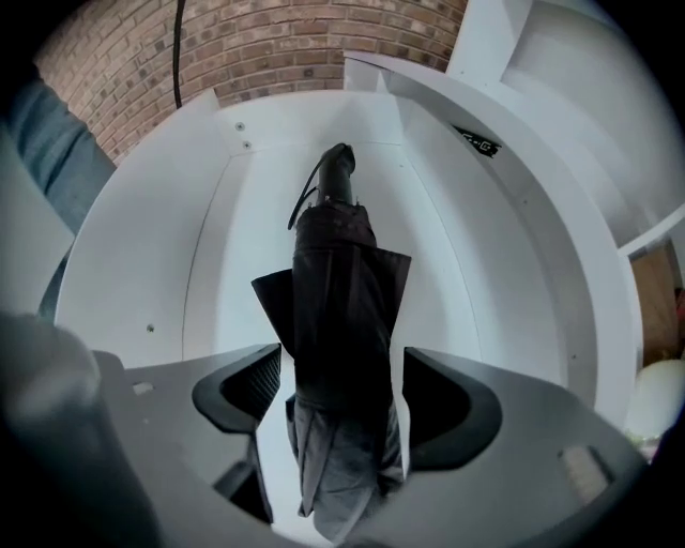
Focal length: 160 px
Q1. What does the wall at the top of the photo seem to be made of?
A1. Brick

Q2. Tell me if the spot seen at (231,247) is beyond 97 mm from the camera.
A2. Yep

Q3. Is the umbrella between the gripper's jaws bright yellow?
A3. No, the umbrella is black.

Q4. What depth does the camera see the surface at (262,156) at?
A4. Approximately 204 mm.

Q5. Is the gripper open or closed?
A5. Open, around the umbrella

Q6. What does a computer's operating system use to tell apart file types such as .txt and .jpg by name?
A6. The file extension

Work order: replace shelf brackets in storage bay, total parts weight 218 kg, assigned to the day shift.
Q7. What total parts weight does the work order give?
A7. 218 kg

